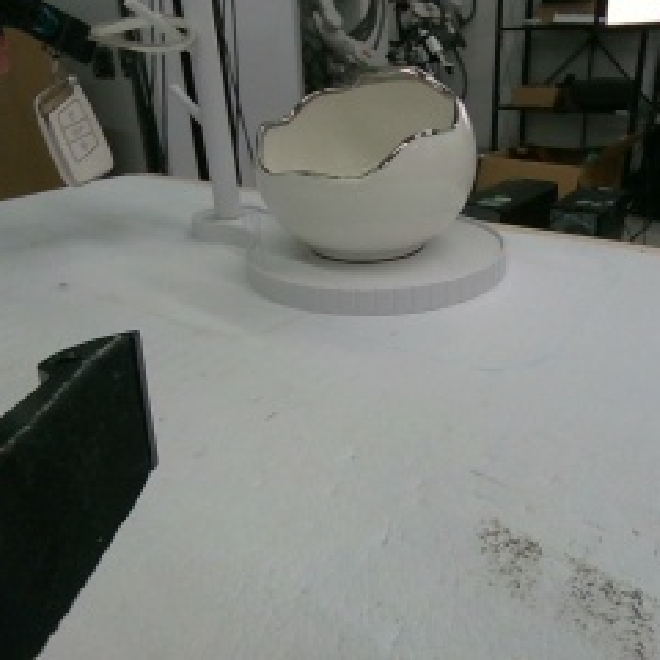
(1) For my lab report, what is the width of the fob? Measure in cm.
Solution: 3.8 centimeters
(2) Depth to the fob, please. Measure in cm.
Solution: 39.1 centimeters
